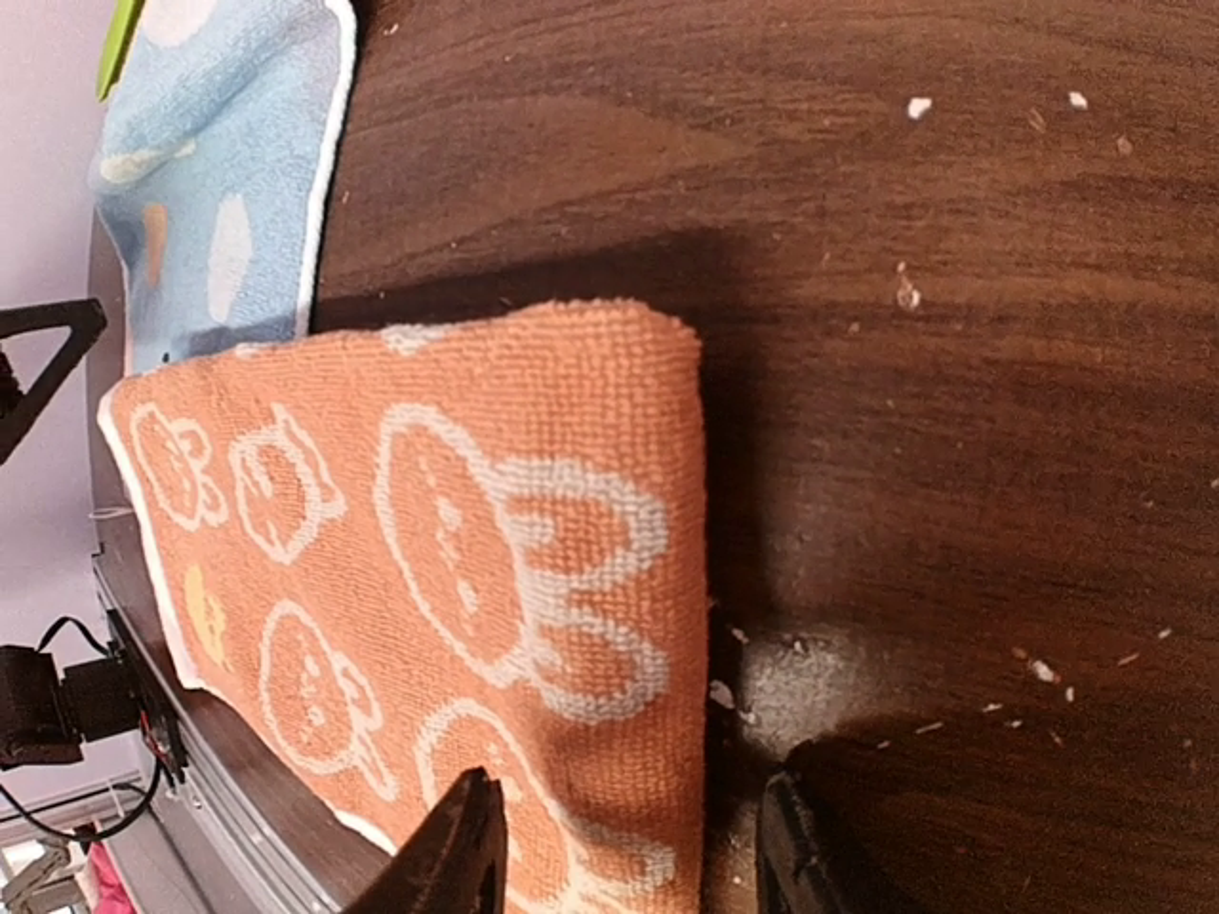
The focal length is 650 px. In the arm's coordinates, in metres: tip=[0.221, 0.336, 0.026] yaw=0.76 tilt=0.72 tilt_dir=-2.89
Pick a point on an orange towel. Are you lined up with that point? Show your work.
Orange towel: at (425, 534)
Going straight down, the gripper lands at: (629, 798)
Error right in the picture ≈ -0.042 m
Error up in the picture ≈ 0.039 m
Picture right, in the arm's axes = (cos(yaw), sin(yaw)) = (cos(0.76), sin(0.76)) = (0.725, 0.689)
Picture up, in the arm's axes = (-sin(yaw), cos(yaw)) = (-0.689, 0.725)
Move = error right × picture right + error up × picture up = -0.042 × (0.725, 0.689) + 0.039 × (-0.689, 0.725) = (-0.057, -0.001) m
New position = tip + move = (0.221, 0.336) + (-0.057, -0.001) = (0.164, 0.335) m
Length of the move = √((-0.057)² + (-0.001)²) = 0.057 m
Lined up (within 0.02 m)? 0.057 ≥ 0.02, so no
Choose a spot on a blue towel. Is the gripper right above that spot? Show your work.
Blue towel: at (214, 162)
Going straight down, the gripper lands at: (629, 798)
Error right in the picture ≈ -0.201 m
Error up in the picture ≈ 0.161 m
Picture right, in the arm's axes = (cos(yaw), sin(yaw)) = (cos(0.76), sin(0.76)) = (0.725, 0.689)
Picture up, in the arm's axes = (-sin(yaw), cos(yaw)) = (-0.689, 0.725)
Move = error right × picture right + error up × picture up = -0.201 × (0.725, 0.689) + 0.161 × (-0.689, 0.725) = (-0.257, -0.022) m
New position = tip + move = (0.221, 0.336) + (-0.257, -0.022) = (-0.036, 0.314) m
Length of the move = √((-0.257)² + (-0.022)²) = 0.258 m
Lined up (within 0.02 m)? 0.258 ≥ 0.02, so no
